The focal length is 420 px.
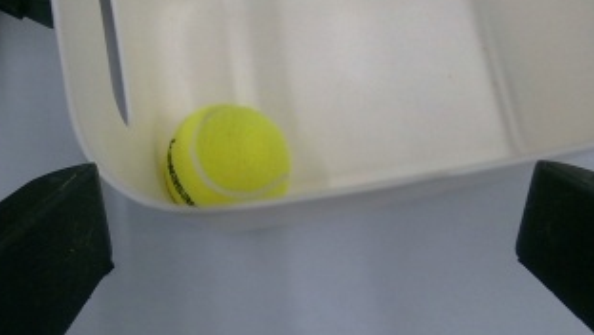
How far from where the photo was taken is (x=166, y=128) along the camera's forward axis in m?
0.26

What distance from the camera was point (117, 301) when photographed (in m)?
0.24

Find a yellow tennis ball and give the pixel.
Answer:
[229,155]

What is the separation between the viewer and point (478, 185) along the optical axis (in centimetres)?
27.9

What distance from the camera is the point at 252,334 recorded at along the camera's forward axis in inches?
9.54

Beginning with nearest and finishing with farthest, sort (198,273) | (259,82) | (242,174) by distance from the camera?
1. (242,174)
2. (198,273)
3. (259,82)

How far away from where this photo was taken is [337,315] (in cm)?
25.0

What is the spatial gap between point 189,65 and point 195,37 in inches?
0.81

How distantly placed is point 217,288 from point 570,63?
0.841 ft

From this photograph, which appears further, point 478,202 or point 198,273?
point 478,202

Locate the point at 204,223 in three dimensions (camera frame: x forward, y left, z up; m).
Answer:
(0.254, 0.057, -0.035)

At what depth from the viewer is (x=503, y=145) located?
0.28 metres

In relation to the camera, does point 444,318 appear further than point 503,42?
No

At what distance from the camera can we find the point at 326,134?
0.27 m

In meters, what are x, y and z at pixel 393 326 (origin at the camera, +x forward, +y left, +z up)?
(0.252, -0.059, -0.098)

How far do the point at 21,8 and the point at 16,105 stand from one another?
104 mm

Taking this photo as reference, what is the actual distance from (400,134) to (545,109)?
0.09m

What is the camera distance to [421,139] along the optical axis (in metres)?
0.28
